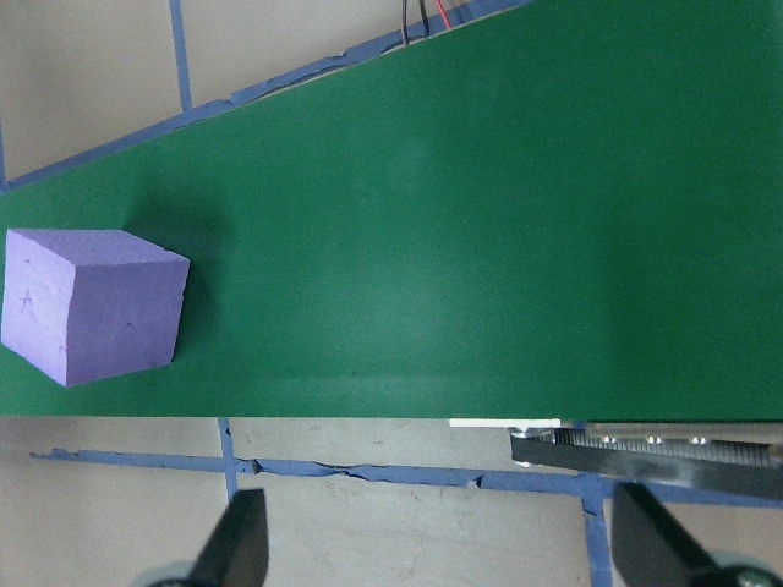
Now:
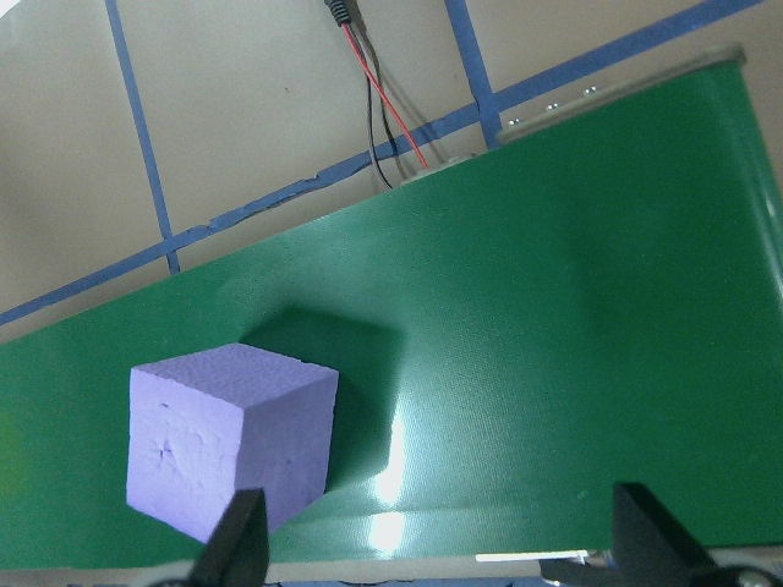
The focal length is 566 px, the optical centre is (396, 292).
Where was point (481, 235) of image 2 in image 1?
[504, 92]
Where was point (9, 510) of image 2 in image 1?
[2, 357]
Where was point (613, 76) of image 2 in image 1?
out of view
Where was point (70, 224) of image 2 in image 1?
[92, 91]
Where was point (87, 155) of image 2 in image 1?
[116, 21]
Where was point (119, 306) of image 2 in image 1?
[130, 155]
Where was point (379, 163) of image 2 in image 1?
[410, 43]
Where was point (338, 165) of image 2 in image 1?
[367, 43]
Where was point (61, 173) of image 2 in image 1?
[89, 38]
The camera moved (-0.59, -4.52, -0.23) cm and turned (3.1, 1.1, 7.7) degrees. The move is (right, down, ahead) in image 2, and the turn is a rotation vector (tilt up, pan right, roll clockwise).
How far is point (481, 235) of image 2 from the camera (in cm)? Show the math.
In image 1: (504, 92)
Lens distortion: small
Without the rotation = (504, 92) rotated by (-3.1, -1.1, -7.7) degrees = (466, 115)
Disparity in y = 115 − 235 = -120 px
Pixels from centre = 115 − 292 = -177 px
Depth = (focal length × move down − pixels from centre × move ahead) ÷ disparity = (566 × (-4.52) − (-177) × (-0.23)) ÷ (-120) = (-2558.32 − 40.71) ÷ (-120) = -2599.03 ÷ (-120) = 21.7 cm
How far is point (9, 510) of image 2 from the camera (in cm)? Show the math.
In image 1: (2, 357)
Lens distortion: small
Without the rotation = (2, 357) rotated by (-3.1, -1.1, -7.7) degrees = (-4, 444)
Disparity in y = 444 − 510 = -66 px
Pixels from centre = 444 − 292 = 152 px
Depth = (focal length × move down − pixels from centre × move ahead) ÷ disparity = (566 × (-4.52) − 152 × (-0.23)) ÷ (-66) = (-2558.32 − (-34.96)) ÷ (-66) = -2523.36 ÷ (-66) = 38.2 cm
